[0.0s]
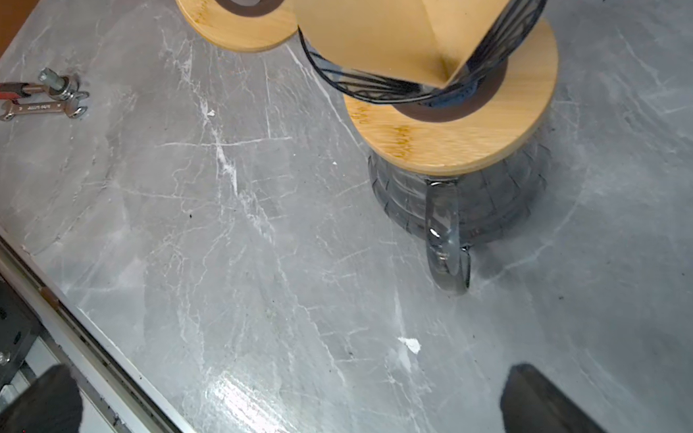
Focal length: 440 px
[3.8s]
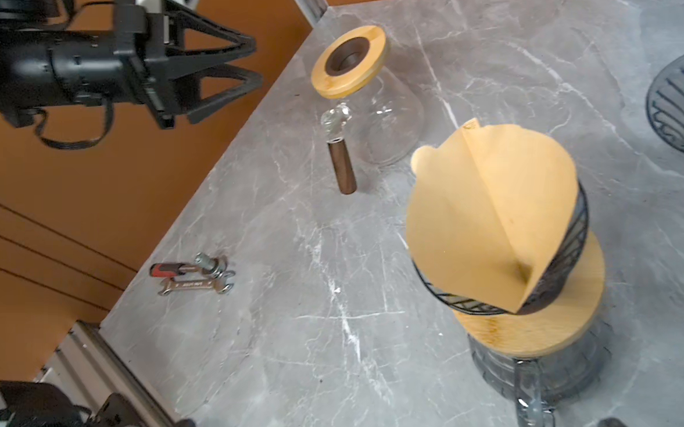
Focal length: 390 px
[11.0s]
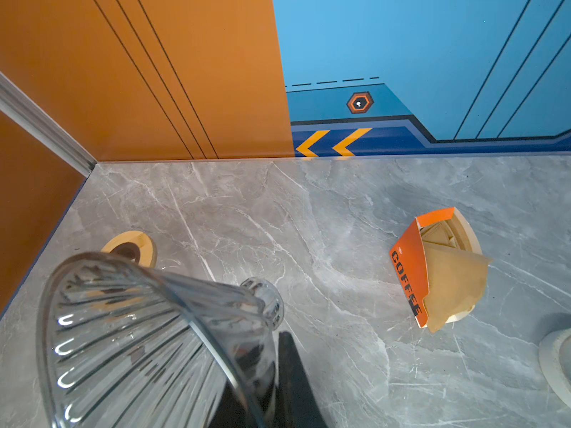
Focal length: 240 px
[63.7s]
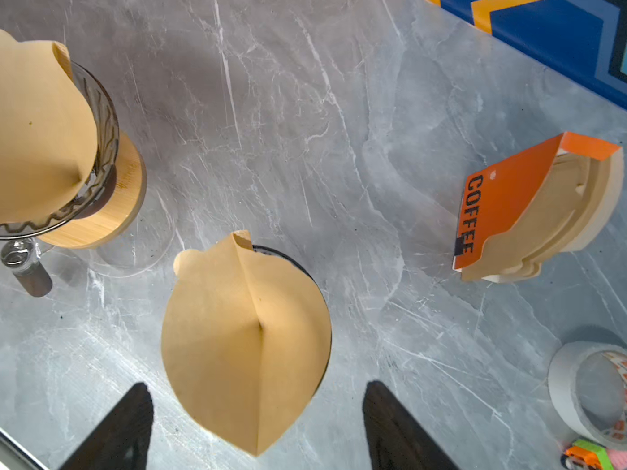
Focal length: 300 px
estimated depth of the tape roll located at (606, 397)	0.389m
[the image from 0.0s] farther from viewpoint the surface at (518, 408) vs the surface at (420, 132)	the surface at (420, 132)
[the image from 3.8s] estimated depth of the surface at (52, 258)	0.688m
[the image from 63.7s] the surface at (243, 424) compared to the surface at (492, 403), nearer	the surface at (243, 424)
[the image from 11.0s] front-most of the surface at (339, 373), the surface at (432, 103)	the surface at (339, 373)
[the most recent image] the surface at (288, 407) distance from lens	0.157m
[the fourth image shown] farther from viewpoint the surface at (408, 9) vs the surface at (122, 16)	the surface at (408, 9)
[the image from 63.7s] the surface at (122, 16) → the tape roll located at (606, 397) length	0.721m
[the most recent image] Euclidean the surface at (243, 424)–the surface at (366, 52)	0.432m
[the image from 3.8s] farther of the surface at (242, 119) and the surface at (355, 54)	the surface at (242, 119)
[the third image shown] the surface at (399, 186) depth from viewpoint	0.482m
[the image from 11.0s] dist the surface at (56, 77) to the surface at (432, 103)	0.742m
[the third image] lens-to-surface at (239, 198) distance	0.523m
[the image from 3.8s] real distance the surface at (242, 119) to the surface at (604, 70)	0.660m
